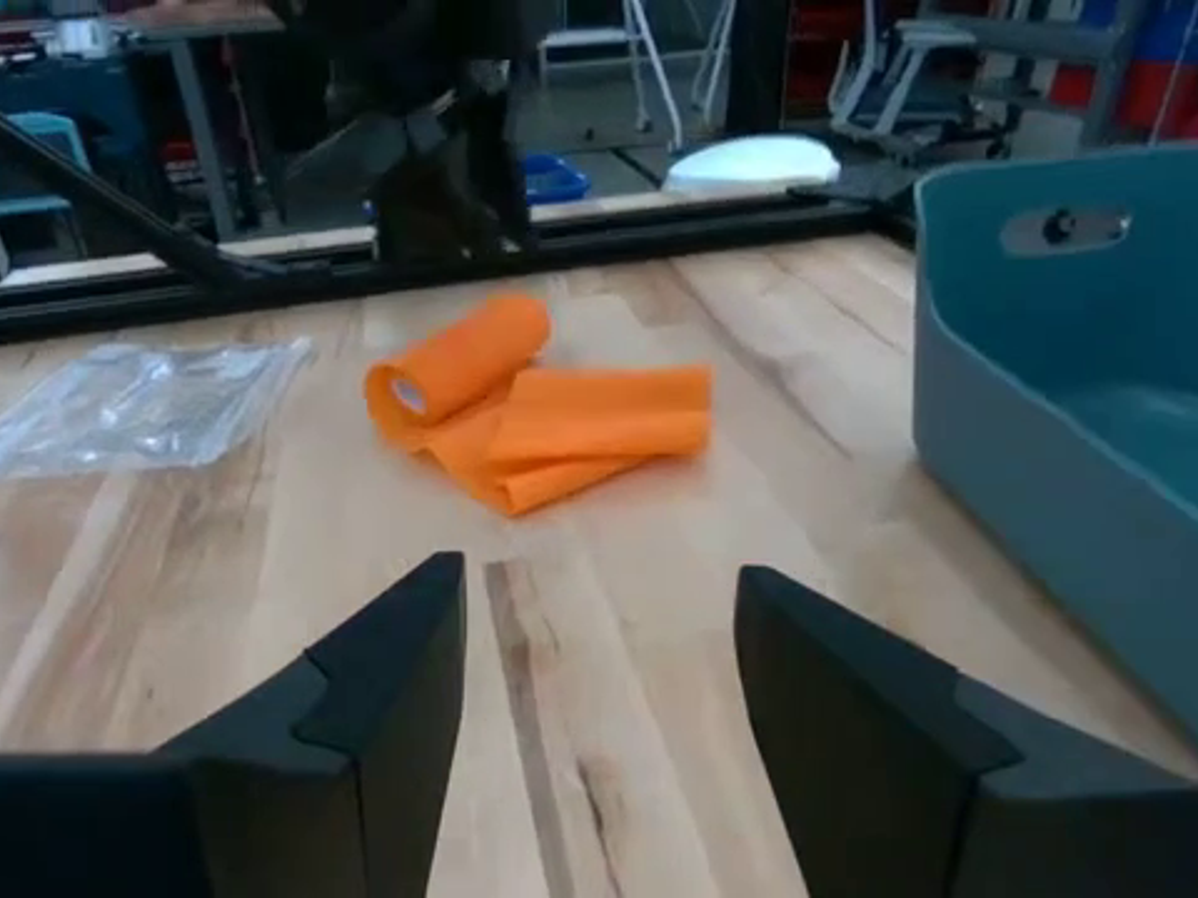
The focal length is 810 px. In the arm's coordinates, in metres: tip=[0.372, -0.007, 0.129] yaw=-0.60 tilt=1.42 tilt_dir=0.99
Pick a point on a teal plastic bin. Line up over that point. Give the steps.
Teal plastic bin: pixel (1121, 308)
Where the gripper would land: below the image
Error right in the image: about 0.257 m
Error up in the image: about 0.274 m
Image right, in the arm's axes = (cos(yaw), sin(yaw)) = (cos(-0.60), sin(-0.60)) = (0.825, -0.565)
Image up, in the arm's axes = (-sin(yaw), cos(yaw)) = (0.565, 0.825)
Move = error right * image right + error up * image up = 0.257 * (0.825, -0.565) + 0.274 * (0.565, 0.825) = (0.367, 0.081) m
Goal = tip + move = (0.372, -0.007) + (0.367, 0.081) = (0.739, 0.074) m
Distance to move = sqrt(0.367^2 + 0.081^2) = 0.376 m
Lined up before moving (within 0.02 m)? 0.376 >= 0.02, so no
